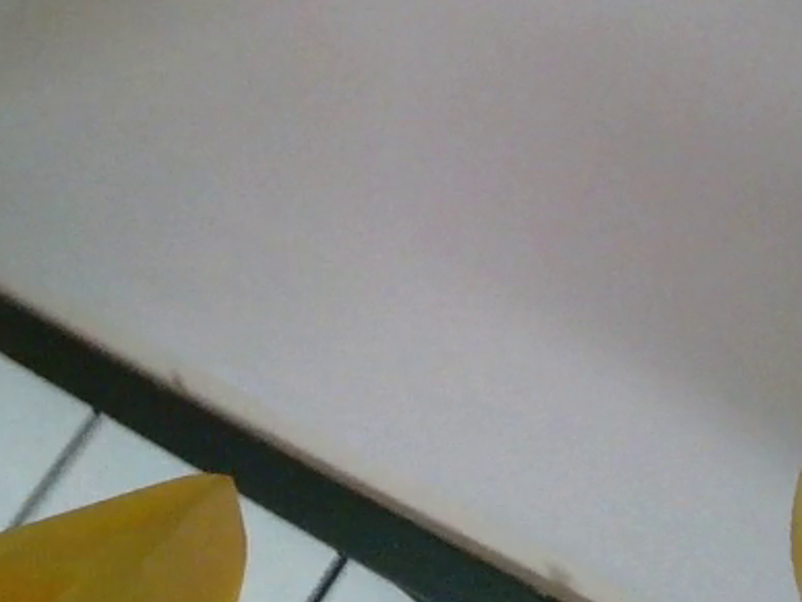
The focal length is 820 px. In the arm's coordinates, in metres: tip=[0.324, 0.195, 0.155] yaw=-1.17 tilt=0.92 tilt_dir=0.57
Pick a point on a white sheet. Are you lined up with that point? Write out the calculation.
White sheet: pixel (548, 104)
Spot straight below the gripper: (625, 555)
Error right in the picture: about -0.013 m
Error up in the picture: about 0.138 m
Picture right, in the arm's axes = (cos(yaw), sin(yaw)) = (cos(-1.17), sin(-1.17)) = (0.390, -0.921)
Picture up, in the arm's axes = (-sin(yaw), cos(yaw)) = (0.921, 0.390)
Move = error right * picture right + error up * picture up = -0.013 * (0.390, -0.921) + 0.138 * (0.921, 0.390) = (0.122, 0.066) m
Goal = tip + move = (0.324, 0.195) + (0.122, 0.066) = (0.446, 0.261) m
Distance to move = sqrt(0.122^2 + 0.066^2) = 0.139 m
Lined up (within 0.02 m)? 0.139 >= 0.02, so no
